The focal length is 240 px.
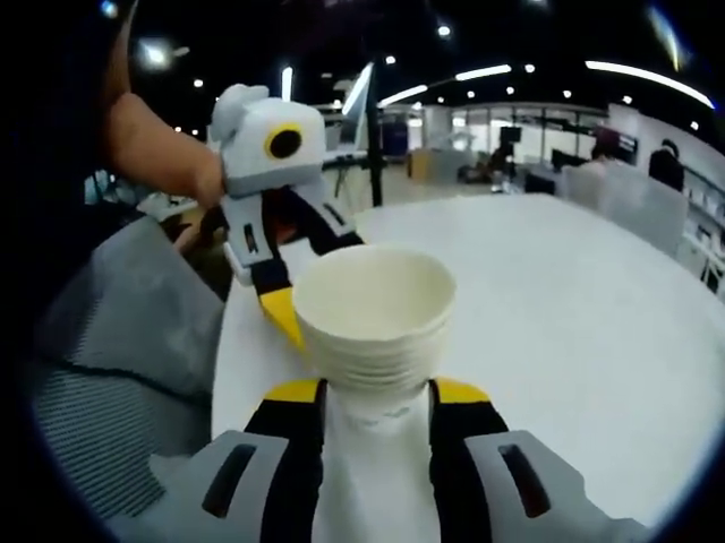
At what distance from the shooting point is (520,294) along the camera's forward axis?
10.61 inches

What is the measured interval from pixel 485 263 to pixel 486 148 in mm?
5964

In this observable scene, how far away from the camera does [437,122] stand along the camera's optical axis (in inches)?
192.25

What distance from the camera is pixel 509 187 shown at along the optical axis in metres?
4.292

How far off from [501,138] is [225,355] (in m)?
5.074

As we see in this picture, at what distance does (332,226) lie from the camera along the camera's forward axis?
170 mm

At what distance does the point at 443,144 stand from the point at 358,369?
5.993 m

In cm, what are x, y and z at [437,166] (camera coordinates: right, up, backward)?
(142.7, 240.2, -482.0)

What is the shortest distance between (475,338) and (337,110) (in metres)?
6.712

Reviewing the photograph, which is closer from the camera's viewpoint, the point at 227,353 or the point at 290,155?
the point at 290,155

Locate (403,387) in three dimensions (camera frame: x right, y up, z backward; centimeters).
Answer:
(1.3, -4.9, -9.5)

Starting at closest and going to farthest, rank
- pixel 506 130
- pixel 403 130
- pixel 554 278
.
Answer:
1. pixel 554 278
2. pixel 506 130
3. pixel 403 130

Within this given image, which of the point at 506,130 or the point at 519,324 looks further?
the point at 506,130

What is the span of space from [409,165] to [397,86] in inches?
84.24

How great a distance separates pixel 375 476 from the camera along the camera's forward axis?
0.373 ft

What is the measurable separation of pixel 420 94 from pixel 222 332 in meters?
6.469

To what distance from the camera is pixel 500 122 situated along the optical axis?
4305 mm

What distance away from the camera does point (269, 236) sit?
0.155 meters

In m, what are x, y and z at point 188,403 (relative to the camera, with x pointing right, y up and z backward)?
(-0.174, -0.122, -0.150)

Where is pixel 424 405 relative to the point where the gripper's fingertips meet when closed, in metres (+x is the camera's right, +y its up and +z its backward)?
(0.027, -0.045, -0.033)

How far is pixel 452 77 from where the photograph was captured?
3623 millimetres

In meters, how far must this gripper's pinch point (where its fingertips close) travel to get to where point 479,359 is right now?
0.110

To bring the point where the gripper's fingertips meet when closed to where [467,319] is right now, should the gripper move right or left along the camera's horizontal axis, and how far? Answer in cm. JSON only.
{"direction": "right", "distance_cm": 8.9}

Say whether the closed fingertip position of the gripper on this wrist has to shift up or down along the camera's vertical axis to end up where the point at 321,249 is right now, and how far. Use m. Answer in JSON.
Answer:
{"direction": "up", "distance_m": 0.075}

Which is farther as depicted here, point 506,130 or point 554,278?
point 506,130

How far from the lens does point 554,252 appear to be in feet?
1.206

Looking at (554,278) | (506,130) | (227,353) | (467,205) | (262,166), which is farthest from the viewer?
(506,130)
